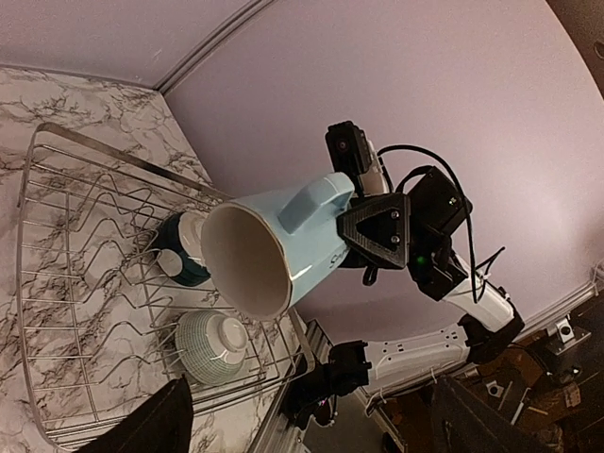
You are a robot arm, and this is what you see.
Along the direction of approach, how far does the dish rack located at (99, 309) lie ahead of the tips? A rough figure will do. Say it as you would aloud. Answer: Nineteen centimetres.
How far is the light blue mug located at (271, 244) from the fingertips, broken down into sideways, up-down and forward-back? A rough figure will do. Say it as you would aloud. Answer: Two centimetres to the left; zero centimetres up; eleven centimetres forward.
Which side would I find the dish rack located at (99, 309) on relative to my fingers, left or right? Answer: Left.
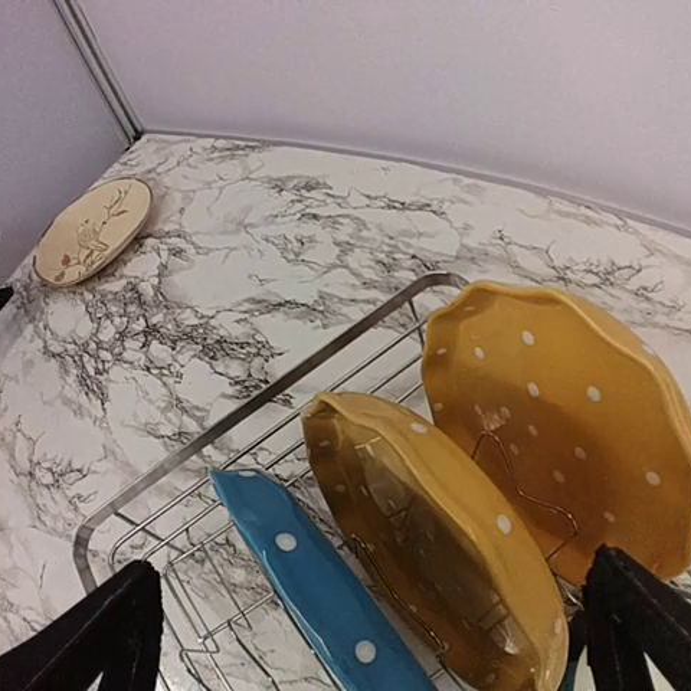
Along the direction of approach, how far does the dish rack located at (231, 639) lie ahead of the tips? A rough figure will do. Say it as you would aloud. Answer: Twelve centimetres.
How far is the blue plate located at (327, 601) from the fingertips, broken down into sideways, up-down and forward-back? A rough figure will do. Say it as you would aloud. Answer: One centimetre to the left; five centimetres down; three centimetres forward.
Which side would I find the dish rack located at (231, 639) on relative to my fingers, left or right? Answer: Left.
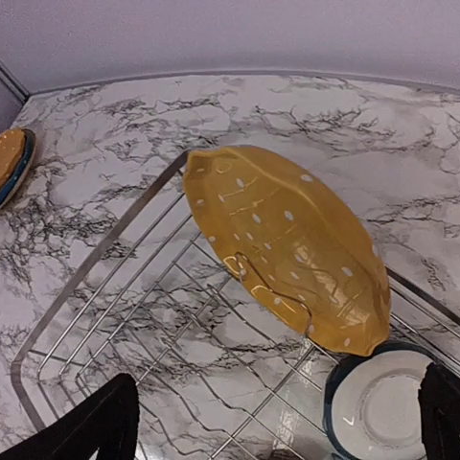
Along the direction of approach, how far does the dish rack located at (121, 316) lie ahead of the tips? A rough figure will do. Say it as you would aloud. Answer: Twenty-one centimetres.
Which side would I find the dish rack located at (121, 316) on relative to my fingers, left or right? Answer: Left.
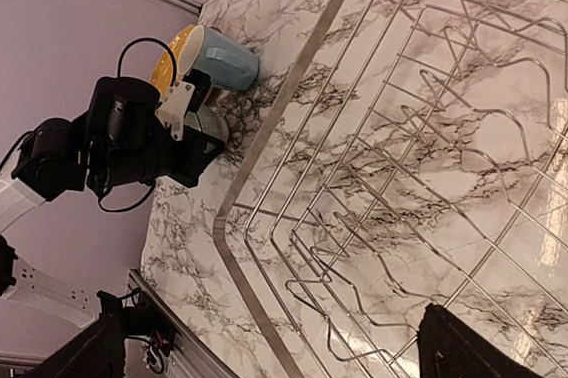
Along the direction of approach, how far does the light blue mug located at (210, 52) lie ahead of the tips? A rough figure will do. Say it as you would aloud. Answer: Forty-two centimetres.
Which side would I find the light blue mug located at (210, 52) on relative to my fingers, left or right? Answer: Left.
